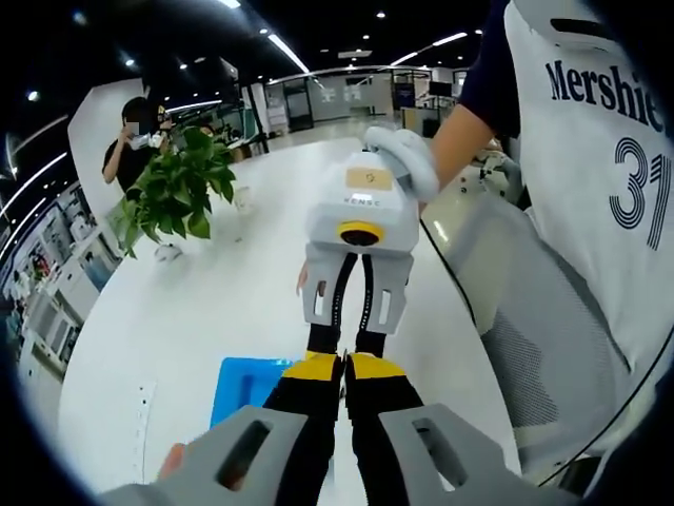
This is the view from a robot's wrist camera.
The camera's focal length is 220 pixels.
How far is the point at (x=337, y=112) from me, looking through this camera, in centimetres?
Roughly 528.2 centimetres.
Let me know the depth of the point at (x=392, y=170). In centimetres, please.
Its depth is about 12.2 centimetres.
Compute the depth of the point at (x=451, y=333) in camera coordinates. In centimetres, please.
The point at (x=451, y=333) sits about 29.1 centimetres away.
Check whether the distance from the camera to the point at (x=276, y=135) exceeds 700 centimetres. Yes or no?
No.
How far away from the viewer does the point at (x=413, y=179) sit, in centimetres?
Roughly 12.3 centimetres.
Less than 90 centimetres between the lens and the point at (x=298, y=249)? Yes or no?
Yes.
